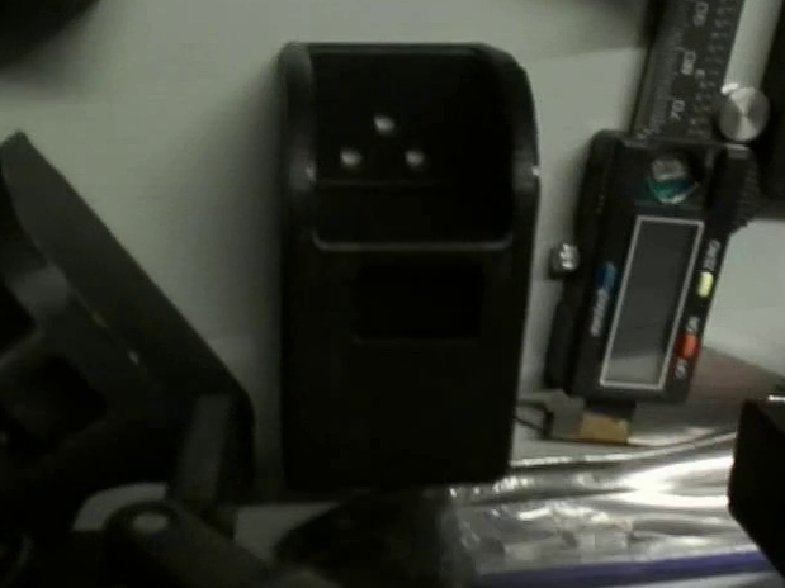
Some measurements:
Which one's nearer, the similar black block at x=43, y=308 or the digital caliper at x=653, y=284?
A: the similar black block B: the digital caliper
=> A
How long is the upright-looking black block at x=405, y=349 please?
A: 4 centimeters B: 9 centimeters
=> B
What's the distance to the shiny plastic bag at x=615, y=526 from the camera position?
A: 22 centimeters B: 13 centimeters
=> A
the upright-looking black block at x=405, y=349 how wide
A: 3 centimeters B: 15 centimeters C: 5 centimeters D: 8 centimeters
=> C
